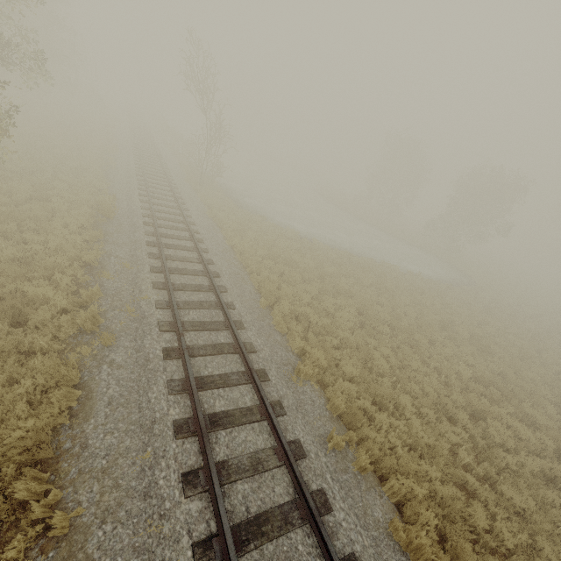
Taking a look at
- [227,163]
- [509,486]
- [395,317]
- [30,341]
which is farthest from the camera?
[227,163]

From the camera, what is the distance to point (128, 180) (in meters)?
17.2

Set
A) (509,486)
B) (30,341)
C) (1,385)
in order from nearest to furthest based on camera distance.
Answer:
(1,385) → (30,341) → (509,486)

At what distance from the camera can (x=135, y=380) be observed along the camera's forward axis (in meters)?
6.19

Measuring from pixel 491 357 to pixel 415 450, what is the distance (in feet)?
31.6

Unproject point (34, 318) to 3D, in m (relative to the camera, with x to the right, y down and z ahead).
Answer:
(-6.20, 0.96, 7.07)

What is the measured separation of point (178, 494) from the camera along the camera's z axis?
4586mm

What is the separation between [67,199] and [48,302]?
735 centimetres

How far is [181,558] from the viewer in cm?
397

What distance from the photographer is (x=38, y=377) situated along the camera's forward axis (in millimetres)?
5516

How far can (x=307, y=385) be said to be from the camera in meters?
7.93

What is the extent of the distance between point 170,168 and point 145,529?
2389 cm

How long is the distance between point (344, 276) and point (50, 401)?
14755 millimetres

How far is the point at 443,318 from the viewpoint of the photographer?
16.8 meters

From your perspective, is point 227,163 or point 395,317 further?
point 227,163

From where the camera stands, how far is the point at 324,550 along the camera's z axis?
4559mm

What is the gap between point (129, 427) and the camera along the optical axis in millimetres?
5340

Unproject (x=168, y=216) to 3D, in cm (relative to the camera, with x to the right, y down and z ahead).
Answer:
(-573, -331, 1439)

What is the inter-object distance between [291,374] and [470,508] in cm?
495

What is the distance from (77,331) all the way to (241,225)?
38.9 feet

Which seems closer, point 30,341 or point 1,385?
point 1,385

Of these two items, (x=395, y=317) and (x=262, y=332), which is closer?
(x=262, y=332)
